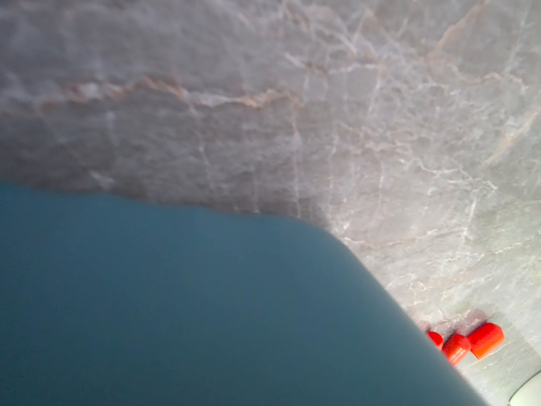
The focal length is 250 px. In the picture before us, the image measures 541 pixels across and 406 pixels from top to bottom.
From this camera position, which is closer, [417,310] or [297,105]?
[297,105]

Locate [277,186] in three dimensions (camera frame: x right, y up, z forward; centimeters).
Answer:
(0.2, 0.4, 7.0)

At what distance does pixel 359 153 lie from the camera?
0.234 ft

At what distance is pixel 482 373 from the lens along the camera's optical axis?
0.20m

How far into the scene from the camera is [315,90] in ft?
0.20

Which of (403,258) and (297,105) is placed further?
(403,258)

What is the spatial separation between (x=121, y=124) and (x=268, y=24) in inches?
1.39

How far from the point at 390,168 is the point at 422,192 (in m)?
0.02

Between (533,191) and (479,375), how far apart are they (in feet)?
0.60

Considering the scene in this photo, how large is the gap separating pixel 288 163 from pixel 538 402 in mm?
418

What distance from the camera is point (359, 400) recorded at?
4.1 centimetres

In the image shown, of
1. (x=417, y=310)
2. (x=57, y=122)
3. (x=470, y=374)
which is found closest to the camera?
(x=57, y=122)

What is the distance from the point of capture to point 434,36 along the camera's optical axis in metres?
0.06

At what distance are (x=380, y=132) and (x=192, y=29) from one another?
5.2 cm

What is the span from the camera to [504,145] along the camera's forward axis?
0.276ft

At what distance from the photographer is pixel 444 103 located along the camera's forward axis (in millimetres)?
70

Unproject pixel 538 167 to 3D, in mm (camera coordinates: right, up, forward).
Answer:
(118, 15, 95)

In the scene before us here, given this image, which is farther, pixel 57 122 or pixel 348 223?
pixel 348 223

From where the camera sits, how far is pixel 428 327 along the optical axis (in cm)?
13.0

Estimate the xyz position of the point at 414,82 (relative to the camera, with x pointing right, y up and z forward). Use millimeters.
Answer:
(40, 31, 65)

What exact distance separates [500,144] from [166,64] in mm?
111

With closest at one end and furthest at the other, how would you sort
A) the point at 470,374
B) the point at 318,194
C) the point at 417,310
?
1. the point at 318,194
2. the point at 417,310
3. the point at 470,374

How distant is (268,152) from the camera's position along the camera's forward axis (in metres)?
0.07
